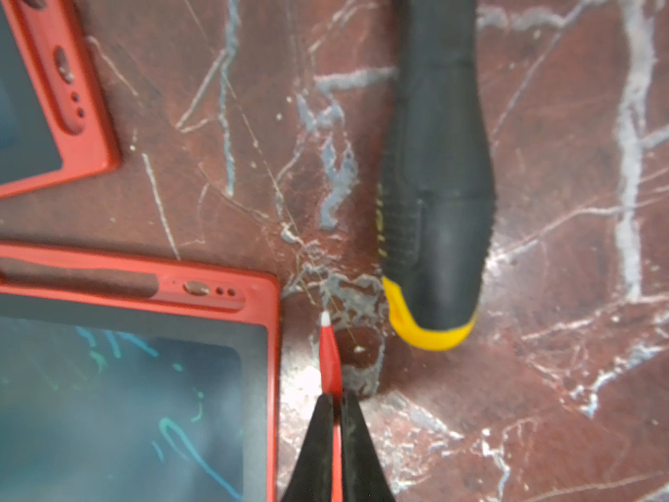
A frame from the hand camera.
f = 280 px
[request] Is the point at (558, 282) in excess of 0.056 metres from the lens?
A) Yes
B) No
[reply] A)
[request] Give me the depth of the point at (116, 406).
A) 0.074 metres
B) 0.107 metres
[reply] B)
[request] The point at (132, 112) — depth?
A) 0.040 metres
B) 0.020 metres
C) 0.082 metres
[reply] C)
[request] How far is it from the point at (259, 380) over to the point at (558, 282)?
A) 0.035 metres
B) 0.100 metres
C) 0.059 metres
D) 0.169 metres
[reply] B)
